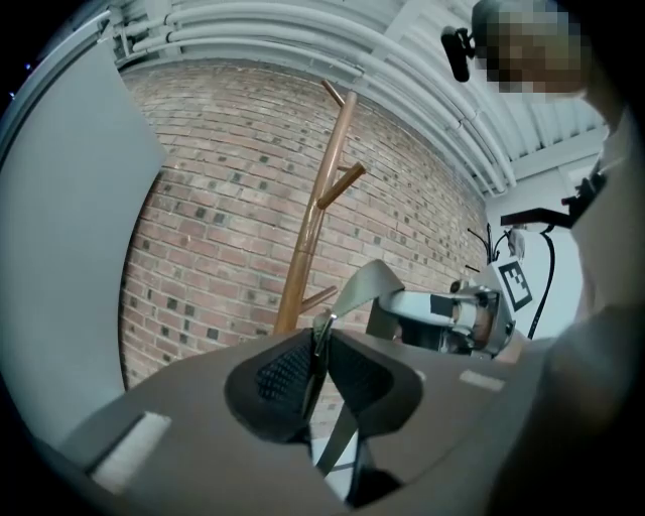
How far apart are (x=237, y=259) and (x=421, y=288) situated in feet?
2.98

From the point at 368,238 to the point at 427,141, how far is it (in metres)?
1.21

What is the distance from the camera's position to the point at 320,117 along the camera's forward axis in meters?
0.65

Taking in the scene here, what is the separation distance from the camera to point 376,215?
0.69 metres

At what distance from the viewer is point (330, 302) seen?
0.59 metres

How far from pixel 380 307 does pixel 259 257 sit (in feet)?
1.56

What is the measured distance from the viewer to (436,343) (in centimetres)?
12.1

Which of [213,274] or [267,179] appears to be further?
[267,179]

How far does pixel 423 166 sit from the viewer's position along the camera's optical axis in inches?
34.47

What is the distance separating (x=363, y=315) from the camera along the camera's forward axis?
0.63 metres

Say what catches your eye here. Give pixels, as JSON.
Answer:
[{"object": "metal buckle", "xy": [325, 333]}, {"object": "strap", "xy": [348, 303]}]

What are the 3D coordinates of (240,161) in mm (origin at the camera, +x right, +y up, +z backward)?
(-333, 390, -518)

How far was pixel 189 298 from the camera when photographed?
43.3 centimetres

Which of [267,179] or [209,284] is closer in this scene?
[209,284]

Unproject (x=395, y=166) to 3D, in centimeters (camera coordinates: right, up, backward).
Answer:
(43.8, 53.5, -77.2)

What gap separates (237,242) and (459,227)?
147.4cm

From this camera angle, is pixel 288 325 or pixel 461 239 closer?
pixel 288 325

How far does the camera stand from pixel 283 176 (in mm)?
568
